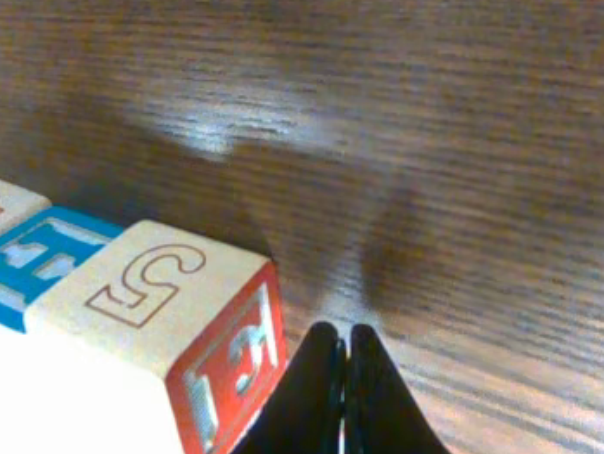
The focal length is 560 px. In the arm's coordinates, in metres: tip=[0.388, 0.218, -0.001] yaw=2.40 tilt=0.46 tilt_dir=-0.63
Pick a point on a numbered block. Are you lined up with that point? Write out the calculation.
Numbered block: at (161, 312)
Where the gripper would land: (355, 324)
Offset right in the image ≈ -0.026 m
Offset up in the image ≈ 0.009 m
Image right, in the arm's axes = (cos(yaw), sin(yaw)) = (cos(2.40), sin(2.40)) = (-0.737, 0.675)
Image up, in the arm's axes = (-sin(yaw), cos(yaw)) = (-0.675, -0.737)
Move = offset right · image right + offset up · image up = -0.026 · (-0.737, 0.675) + 0.009 · (-0.675, -0.737) = (0.013, -0.024) m
Target = tip + move = (0.388, 0.218) + (0.013, -0.024) = (0.401, 0.194) m
Distance to move = √(0.013² + (-0.024)²) = 0.027 m
Lined up (within 0.02 m)? 0.027 ≥ 0.02, so no
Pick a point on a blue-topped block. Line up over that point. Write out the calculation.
Blue-topped block: at (11, 269)
Where the gripper would land: (355, 324)
Offset right in the image ≈ -0.064 m
Offset up in the image ≈ 0.004 m
Image right, in the arm's axes = (cos(yaw), sin(yaw)) = (cos(2.40), sin(2.40)) = (-0.737, 0.675)
Image up, in the arm's axes = (-sin(yaw), cos(yaw)) = (-0.675, -0.737)
Move = offset right · image right + offset up · image up = -0.064 · (-0.737, 0.675) + 0.004 · (-0.675, -0.737) = (0.044, -0.046) m
Target = tip + move = (0.388, 0.218) + (0.044, -0.046) = (0.432, 0.172) m
Distance to move = √(0.044² + (-0.046)²) = 0.064 m
Lined up to begin with (within 0.02 m)? 0.064 ≥ 0.02, so no
